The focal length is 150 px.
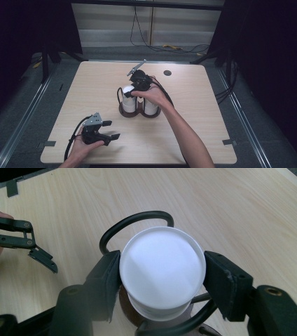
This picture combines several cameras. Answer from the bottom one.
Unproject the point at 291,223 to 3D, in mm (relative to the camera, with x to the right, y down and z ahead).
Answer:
(241, -48, 254)

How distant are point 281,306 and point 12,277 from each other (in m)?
0.331

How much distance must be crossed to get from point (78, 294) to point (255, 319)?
75 millimetres

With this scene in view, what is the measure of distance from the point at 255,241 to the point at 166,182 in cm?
19.4

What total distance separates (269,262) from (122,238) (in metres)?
0.237

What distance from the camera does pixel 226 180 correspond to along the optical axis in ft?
0.976

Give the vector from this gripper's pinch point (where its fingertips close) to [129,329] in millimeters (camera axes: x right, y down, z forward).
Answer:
(-34, 97, 95)

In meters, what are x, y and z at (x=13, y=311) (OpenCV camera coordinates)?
(-0.200, 0.089, 0.225)

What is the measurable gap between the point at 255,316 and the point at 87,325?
6.7cm

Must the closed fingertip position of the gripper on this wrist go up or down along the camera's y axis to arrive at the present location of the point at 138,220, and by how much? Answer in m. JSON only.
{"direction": "up", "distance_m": 0.035}

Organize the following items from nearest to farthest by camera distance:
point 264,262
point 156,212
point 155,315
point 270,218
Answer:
1. point 155,315
2. point 156,212
3. point 264,262
4. point 270,218

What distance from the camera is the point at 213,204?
0.911ft

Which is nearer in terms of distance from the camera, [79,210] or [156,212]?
[156,212]

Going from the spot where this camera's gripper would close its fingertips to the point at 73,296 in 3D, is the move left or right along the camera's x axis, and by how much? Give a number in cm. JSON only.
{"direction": "left", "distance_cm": 4.0}

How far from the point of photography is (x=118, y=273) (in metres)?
0.091

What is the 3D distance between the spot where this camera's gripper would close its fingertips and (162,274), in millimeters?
32

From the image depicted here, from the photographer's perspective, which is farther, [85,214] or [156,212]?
[85,214]

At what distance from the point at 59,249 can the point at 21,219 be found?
11.1cm

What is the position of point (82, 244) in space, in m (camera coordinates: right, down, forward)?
(-0.112, -0.014, 0.262)

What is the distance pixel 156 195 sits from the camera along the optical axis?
0.964ft

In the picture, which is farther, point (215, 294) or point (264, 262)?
point (264, 262)

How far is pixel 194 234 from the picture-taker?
0.256 m

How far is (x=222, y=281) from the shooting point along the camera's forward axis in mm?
75

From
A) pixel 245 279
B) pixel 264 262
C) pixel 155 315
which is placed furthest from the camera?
pixel 264 262

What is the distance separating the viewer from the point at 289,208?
0.266m

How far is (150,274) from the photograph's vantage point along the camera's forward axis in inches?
3.19

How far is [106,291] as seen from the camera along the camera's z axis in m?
0.070
